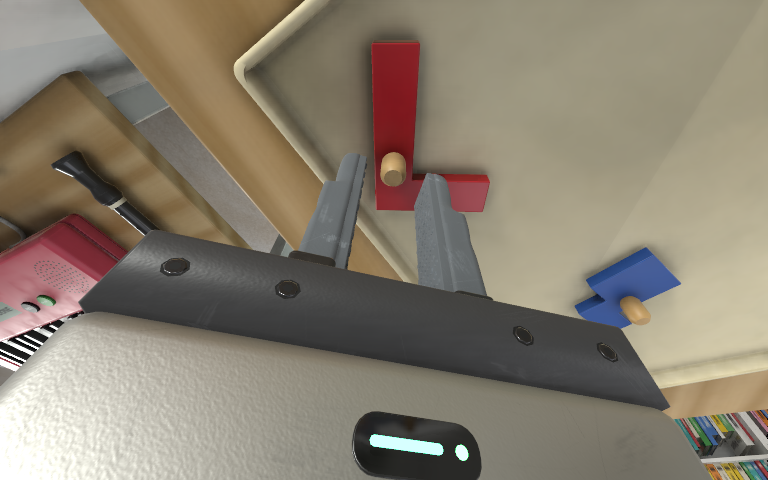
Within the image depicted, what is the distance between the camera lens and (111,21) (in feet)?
0.467

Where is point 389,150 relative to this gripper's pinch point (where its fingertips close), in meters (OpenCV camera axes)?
(-0.001, -0.019, 0.013)

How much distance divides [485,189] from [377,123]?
0.234 ft

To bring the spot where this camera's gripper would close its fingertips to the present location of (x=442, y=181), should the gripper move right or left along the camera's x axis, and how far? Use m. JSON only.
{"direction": "right", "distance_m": 0.023}

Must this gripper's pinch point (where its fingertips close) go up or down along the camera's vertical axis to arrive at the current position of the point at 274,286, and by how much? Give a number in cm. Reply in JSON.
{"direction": "down", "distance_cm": 3.7}

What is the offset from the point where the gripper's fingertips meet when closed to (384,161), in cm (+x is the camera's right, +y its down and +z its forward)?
(-0.4, -1.2, 0.6)

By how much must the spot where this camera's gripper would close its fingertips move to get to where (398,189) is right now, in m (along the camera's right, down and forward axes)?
(0.005, -0.001, 0.028)

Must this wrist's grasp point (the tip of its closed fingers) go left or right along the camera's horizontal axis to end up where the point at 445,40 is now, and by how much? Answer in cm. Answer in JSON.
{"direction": "right", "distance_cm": 2.4}

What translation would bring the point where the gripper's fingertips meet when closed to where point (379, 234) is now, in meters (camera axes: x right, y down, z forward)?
(-0.007, 0.025, 0.053)

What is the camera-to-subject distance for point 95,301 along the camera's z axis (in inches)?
1.92

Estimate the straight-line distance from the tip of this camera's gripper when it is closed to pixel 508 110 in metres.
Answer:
0.071

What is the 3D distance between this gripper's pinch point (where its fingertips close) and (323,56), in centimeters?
6.7

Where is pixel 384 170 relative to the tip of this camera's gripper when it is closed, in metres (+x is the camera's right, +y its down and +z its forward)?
(-0.004, -0.006, 0.001)

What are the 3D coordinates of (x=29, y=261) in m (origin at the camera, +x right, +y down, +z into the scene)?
(-0.451, 0.027, 0.390)

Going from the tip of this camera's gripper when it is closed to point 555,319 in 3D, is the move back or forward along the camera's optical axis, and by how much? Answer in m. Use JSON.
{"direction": "back", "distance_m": 0.077}

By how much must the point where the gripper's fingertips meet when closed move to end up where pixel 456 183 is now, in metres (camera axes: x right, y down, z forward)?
(0.037, -0.004, 0.024)

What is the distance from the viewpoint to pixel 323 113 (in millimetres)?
161

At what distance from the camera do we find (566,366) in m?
0.063

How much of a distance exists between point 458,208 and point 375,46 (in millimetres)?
96

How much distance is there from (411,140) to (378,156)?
0.020 meters
